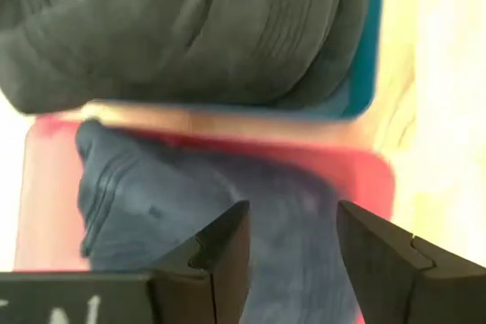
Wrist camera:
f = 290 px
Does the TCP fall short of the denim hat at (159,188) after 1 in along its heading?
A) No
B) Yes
B) Yes

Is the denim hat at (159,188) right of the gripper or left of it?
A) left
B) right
A) left

